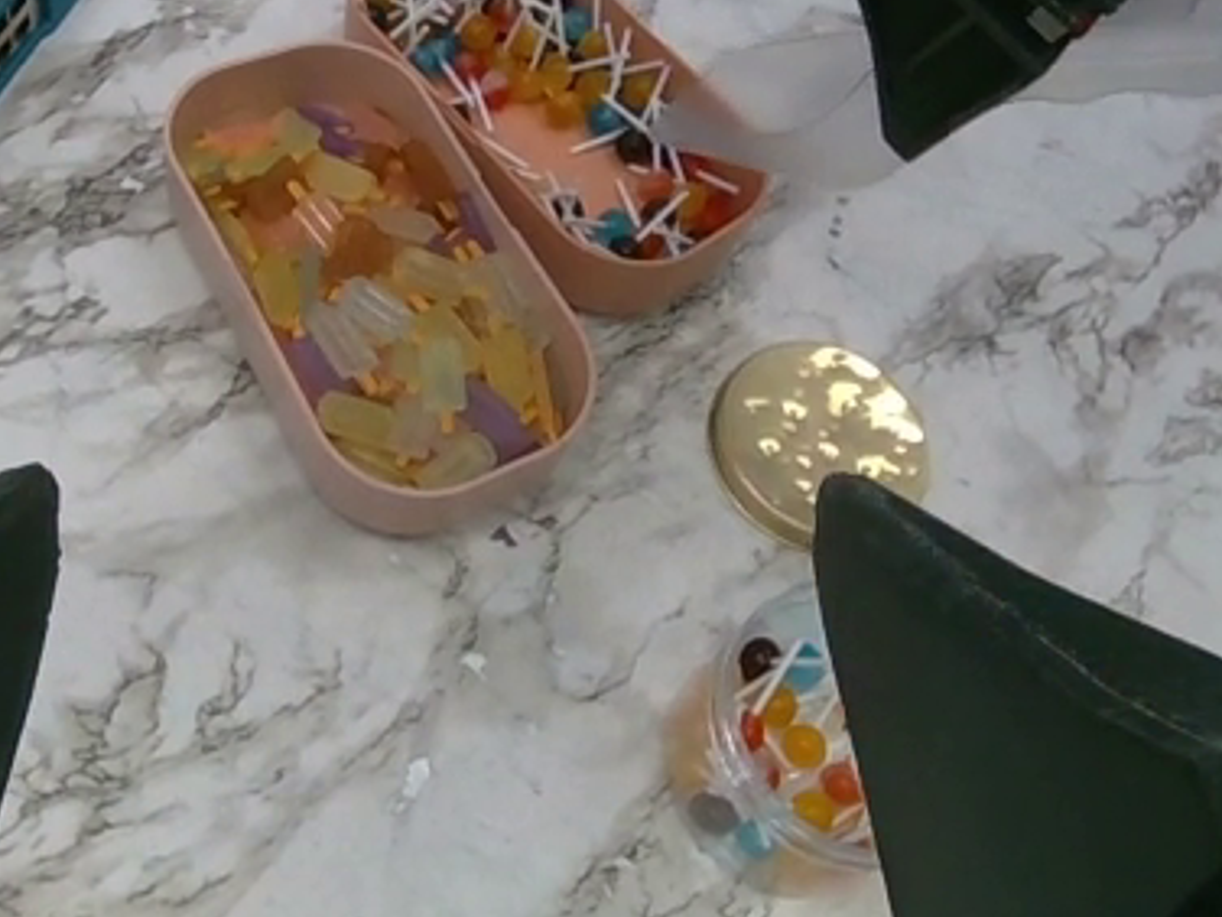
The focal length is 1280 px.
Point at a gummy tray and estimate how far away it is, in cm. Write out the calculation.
Position in the image: (320, 73)
Opposite edges: (241, 346), (502, 213)
Size in the image = sqrt((502 - 241)^2 + (346 - 213)^2) = 293 px
Actual size ≈ 10.7 cm
Distance = focal length * actual size / size in the image = 1280 * 10.7 / 293 = 46.7 cm
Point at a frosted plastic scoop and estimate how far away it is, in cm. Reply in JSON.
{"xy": [1207, 40], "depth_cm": 35.0}
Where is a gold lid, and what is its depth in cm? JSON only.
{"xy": [801, 414], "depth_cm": 47.9}
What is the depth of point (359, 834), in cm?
38.4
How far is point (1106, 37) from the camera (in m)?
0.351
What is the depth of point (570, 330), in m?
0.444
